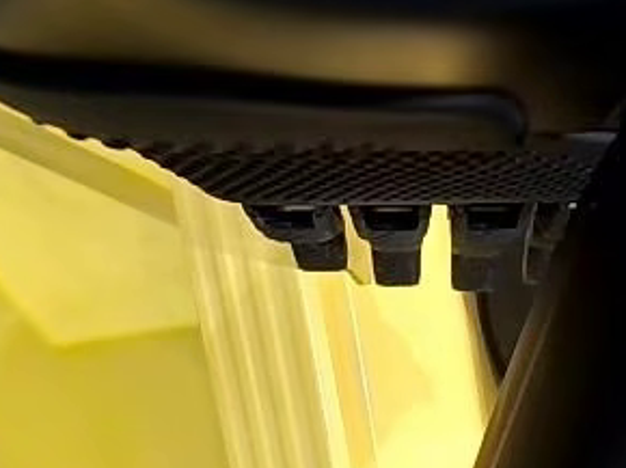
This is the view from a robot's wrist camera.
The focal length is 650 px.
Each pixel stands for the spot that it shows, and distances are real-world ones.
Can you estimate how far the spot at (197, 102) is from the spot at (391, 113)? Estimated: 0.7 inches.
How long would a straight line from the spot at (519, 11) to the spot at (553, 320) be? About 1.0 inches.
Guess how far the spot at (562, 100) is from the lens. Estimated at 2.3 inches.
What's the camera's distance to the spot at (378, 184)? It's about 3.4 inches away.
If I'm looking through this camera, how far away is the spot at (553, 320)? That's 2.3 inches.
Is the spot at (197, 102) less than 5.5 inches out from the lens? yep
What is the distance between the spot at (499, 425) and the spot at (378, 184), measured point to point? ~1.4 inches
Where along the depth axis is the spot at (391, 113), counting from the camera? 2.5 inches.
